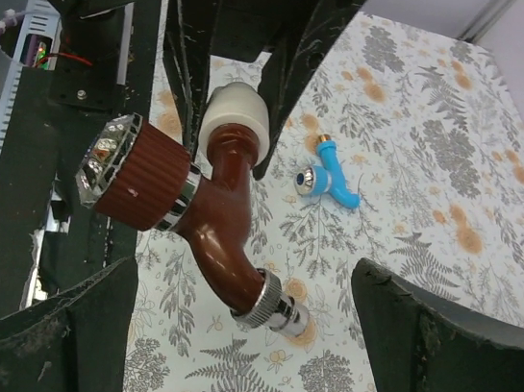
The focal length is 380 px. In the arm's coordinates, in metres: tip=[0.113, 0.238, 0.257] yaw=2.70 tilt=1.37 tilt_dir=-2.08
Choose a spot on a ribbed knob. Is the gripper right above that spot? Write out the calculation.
Ribbed knob: pixel (140, 175)
Spot straight below the gripper: (243, 267)
Gap right in the image ≈ -0.044 m
Gap up in the image ≈ 0.019 m
Image right, in the arm's axes = (cos(yaw), sin(yaw)) = (cos(2.70), sin(2.70)) = (-0.904, 0.427)
Image up, in the arm's axes = (-sin(yaw), cos(yaw)) = (-0.427, -0.904)
Move = gap right · image right + gap up · image up = -0.044 · (-0.904, 0.427) + 0.019 · (-0.427, -0.904) = (0.032, -0.036) m
New position = tip + move = (0.113, 0.238) + (0.032, -0.036) = (0.145, 0.202) m
Length of the move = √(0.032² + (-0.036)²) = 0.048 m
Lined up (within 0.02 m)? 0.048 ≥ 0.02, so no
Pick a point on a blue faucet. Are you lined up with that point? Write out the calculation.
Blue faucet: pixel (328, 179)
Spot straight below the gripper: (243, 267)
Gap right in the image ≈ 0.177 m
Gap up in the image ≈ 0.211 m
Image right, in the arm's axes = (cos(yaw), sin(yaw)) = (cos(2.70), sin(2.70)) = (-0.904, 0.427)
Image up, in the arm's axes = (-sin(yaw), cos(yaw)) = (-0.427, -0.904)
Move = gap right · image right + gap up · image up = 0.177 · (-0.904, 0.427) + 0.211 · (-0.427, -0.904) = (-0.250, -0.115) m
New position = tip + move = (0.113, 0.238) + (-0.250, -0.115) = (-0.137, 0.123) m
Length of the move = √((-0.250)² + (-0.115)²) = 0.275 m
Lined up (within 0.02 m)? 0.275 ≥ 0.02, so no
